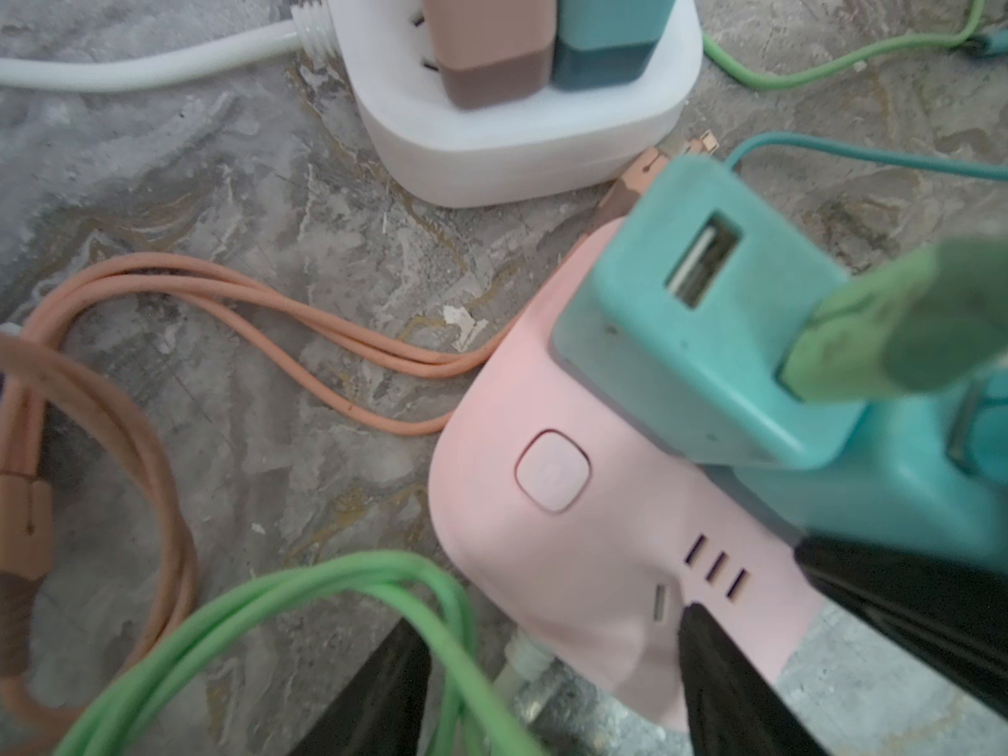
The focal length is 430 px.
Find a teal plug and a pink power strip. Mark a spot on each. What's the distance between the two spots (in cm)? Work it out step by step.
Teal plug: pixel (679, 326), depth ≈ 5.5 cm
Pink power strip: pixel (595, 533), depth ≈ 9.6 cm
Difference across the image ≈ 3.9 cm
Depth difference = 9.6 − 5.5 = 4.1 cm
Distance = √(difference across the image² + depth difference²) = √(3.9² + 4.1²) = 5.7 cm
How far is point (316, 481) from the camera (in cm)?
11.9
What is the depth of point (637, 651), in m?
0.10
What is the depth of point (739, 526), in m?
0.10
